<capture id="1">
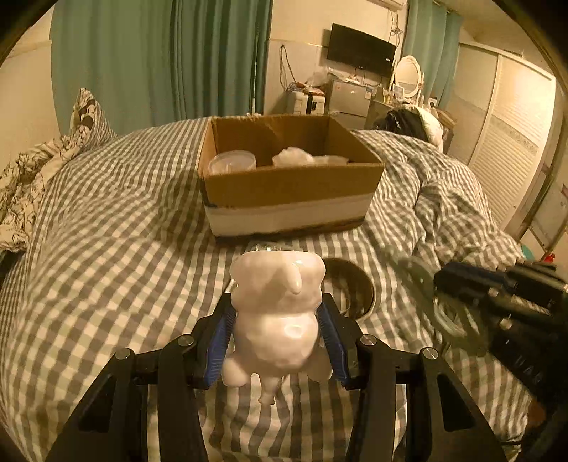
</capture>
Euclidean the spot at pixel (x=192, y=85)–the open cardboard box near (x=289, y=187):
223 cm.
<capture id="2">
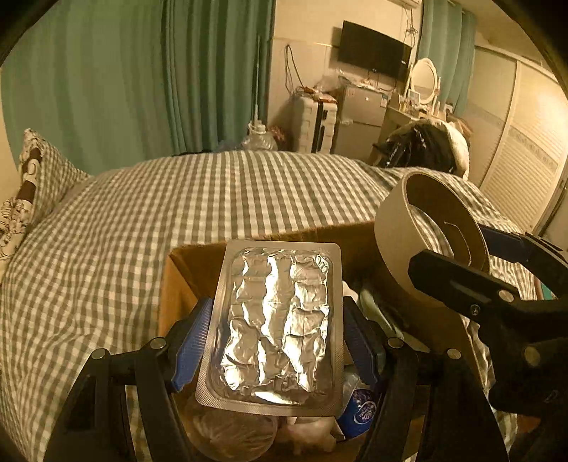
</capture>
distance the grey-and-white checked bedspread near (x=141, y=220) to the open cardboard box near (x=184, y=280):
20 cm.
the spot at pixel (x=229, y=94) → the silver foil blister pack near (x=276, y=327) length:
206 cm.
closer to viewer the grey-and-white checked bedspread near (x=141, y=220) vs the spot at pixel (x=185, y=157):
The grey-and-white checked bedspread near (x=141, y=220).
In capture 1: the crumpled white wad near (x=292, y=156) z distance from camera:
33 cm.
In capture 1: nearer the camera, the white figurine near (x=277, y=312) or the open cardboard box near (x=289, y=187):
The white figurine.
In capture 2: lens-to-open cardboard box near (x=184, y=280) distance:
17 cm.
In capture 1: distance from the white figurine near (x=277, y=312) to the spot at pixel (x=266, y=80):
229 cm.
